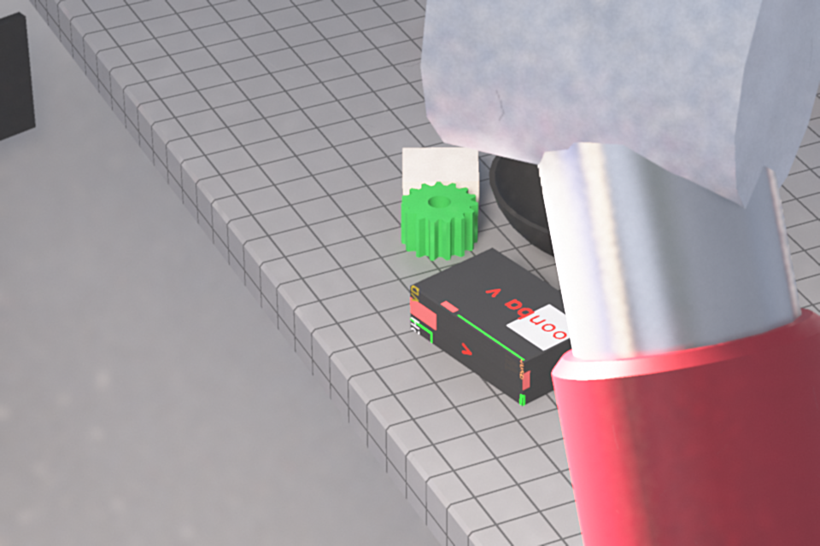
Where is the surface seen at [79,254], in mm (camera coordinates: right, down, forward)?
(-349, -19, 3145)

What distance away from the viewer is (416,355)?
4.848ft

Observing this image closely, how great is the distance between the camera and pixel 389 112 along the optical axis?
1.674 metres

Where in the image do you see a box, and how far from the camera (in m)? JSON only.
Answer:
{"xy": [494, 322], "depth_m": 1.452}

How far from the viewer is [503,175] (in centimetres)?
156.3

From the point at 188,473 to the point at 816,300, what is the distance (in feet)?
4.565

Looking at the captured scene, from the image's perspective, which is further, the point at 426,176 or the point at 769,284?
the point at 426,176

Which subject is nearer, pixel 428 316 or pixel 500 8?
pixel 500 8

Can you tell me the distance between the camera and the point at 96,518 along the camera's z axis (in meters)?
2.774

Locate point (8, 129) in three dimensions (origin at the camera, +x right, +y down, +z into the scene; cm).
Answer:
(-40.7, -14.6, 301.6)

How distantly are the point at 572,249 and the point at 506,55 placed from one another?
0.047 meters

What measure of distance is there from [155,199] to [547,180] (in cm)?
258.8

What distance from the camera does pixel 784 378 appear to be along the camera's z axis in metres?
0.650

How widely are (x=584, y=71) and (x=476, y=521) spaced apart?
0.744 m

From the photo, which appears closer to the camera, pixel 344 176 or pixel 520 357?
pixel 520 357

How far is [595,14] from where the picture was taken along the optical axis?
0.638 meters

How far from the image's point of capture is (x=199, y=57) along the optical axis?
1727mm

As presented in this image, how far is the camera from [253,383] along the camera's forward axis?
9.679ft
